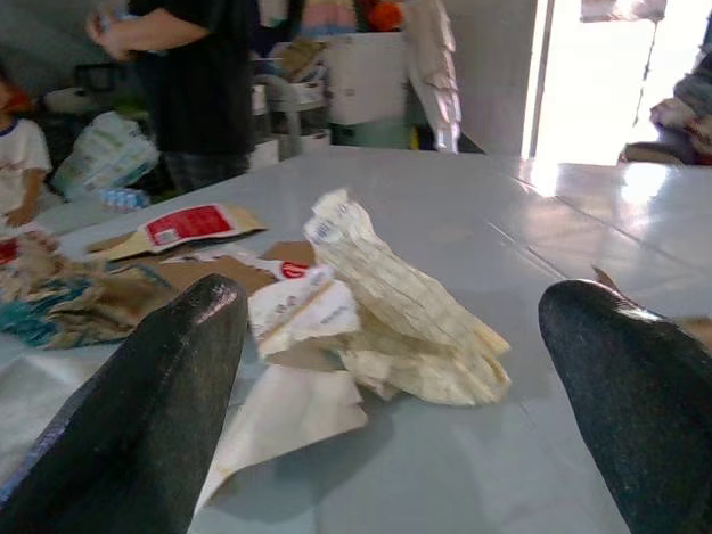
**Question:** Tell me the distance between the camera and pixel column 374, row 262. (Unit: centimeters) Format: JSON
**Answer:** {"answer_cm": 23.7}

**Question:** Of pixel column 293, row 369 and pixel column 433, row 253, which is a longer way from the camera? Format: JSON
**Answer:** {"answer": "pixel column 433, row 253"}

**Question:** How much distance separates the camera from pixel column 605, row 200? (Unit: centimeters) Format: JSON
**Answer:** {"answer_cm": 50.1}

**Question:** At what distance from the camera does pixel column 166, row 264 appear? (Unit: centimeters) Format: JSON
**Answer:** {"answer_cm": 32.6}

**Question:** Pixel column 430, row 507 and pixel column 91, row 22: which is further from the camera? Format: JSON
**Answer:** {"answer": "pixel column 91, row 22"}

**Question:** distance from pixel column 91, row 22 to pixel column 374, row 262? (Unit: centimeters) Format: JSON
**Answer:** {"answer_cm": 102.7}

**Question:** how far away is pixel column 605, row 200 from pixel column 430, row 507
(Unit: centimeters) Format: JSON
**Answer:** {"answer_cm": 44.2}

